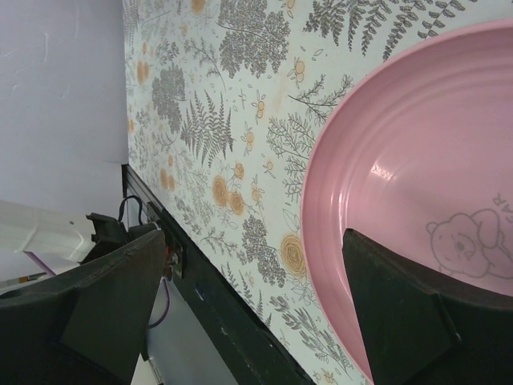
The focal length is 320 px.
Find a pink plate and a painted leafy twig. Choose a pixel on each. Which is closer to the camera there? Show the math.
Pink plate: pixel (410, 168), depth ≈ 17.6 cm
Painted leafy twig: pixel (205, 127), depth ≈ 40.9 cm
Depths: 17.6 < 40.9
Answer: pink plate
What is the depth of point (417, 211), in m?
0.176
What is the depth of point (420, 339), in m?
0.078
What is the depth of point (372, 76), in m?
0.162
